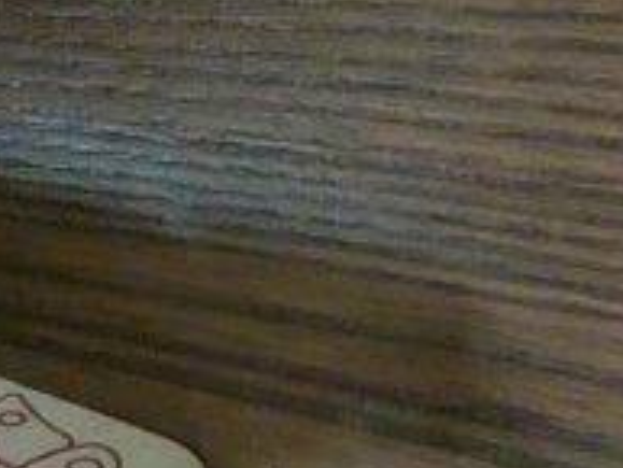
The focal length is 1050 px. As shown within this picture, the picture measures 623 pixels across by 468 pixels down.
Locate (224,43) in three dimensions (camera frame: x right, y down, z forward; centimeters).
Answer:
(-0.8, -1.6, 9.2)

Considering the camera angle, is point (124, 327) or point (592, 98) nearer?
point (592, 98)

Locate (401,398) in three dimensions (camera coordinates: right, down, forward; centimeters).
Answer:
(0.8, 1.5, 9.5)

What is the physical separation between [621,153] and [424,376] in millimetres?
25

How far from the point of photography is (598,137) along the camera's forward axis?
0.083m

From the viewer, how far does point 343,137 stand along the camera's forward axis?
0.090 meters

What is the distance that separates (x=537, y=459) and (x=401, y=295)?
0.018 m

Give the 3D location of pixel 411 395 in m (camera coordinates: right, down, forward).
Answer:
(0.009, 0.014, 0.095)

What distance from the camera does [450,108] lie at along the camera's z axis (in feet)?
0.284

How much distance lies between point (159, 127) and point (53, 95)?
0.039 feet

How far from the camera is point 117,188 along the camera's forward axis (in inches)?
3.94

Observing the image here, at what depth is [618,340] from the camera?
87 mm

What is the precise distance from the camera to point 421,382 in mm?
94

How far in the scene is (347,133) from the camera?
0.090m

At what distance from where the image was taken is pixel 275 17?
0.090 meters

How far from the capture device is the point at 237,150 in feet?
0.309

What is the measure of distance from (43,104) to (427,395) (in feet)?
0.149

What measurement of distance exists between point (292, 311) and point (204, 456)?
0.020 m

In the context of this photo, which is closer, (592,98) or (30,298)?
(592,98)
